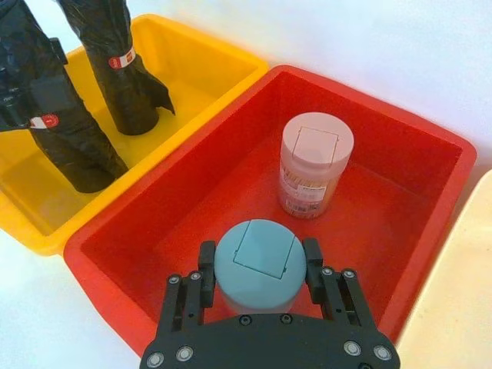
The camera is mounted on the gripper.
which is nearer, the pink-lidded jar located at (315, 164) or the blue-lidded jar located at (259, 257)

the blue-lidded jar

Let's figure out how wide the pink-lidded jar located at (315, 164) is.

1.8 inches

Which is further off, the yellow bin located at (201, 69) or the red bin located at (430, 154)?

the yellow bin

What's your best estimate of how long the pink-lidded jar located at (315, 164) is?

3.4 inches

